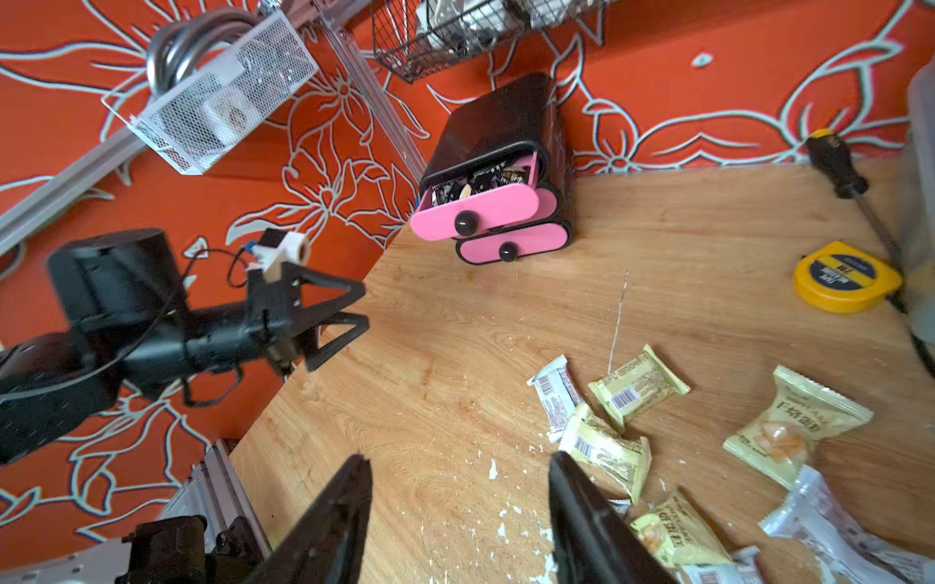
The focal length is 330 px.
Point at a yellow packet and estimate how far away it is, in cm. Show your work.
Position in the image: (810, 412)
Edge pixels: (767, 474), (827, 387)
Span in the image = √((827 − 767)² + (474 − 387)²) = 106 px
Actual span ≈ 7.9 cm
Depth = focal length × actual span ÷ span in the image = 330 × 7.9 ÷ 106 = 24.6 cm
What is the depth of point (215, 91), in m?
0.45
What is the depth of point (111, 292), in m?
0.26
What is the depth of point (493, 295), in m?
0.53
